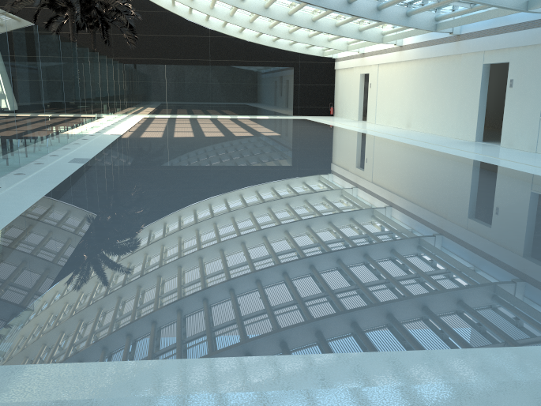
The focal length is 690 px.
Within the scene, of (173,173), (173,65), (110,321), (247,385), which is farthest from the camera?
(173,65)

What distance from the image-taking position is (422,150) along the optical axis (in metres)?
18.7

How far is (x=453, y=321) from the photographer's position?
4574 mm

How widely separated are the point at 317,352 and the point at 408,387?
28.6 inches

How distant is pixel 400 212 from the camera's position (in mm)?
8862

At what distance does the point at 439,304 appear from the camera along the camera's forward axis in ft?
16.2

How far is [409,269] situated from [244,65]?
35932mm

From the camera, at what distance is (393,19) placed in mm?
22656

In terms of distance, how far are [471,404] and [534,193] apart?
27.1 feet

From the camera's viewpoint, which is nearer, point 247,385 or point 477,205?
point 247,385

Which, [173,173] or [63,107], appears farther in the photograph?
[63,107]

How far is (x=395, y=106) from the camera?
29.9 m

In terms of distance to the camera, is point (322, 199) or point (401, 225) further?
point (322, 199)

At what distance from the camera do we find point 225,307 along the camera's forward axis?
15.8 feet

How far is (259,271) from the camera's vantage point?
19.2ft

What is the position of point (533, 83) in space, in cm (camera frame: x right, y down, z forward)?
(671, -300, 1813)

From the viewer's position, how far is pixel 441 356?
3.90 meters

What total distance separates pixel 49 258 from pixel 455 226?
4503mm

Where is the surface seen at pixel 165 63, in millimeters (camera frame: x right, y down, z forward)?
(-5863, -7664, 40266)

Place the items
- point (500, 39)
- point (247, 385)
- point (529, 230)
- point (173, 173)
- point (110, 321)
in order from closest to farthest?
1. point (247, 385)
2. point (110, 321)
3. point (529, 230)
4. point (173, 173)
5. point (500, 39)

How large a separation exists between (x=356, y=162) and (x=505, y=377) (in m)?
11.9

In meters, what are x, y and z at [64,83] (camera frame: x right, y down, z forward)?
(-5.27, -3.00, 18.38)

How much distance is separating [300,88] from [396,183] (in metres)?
30.3
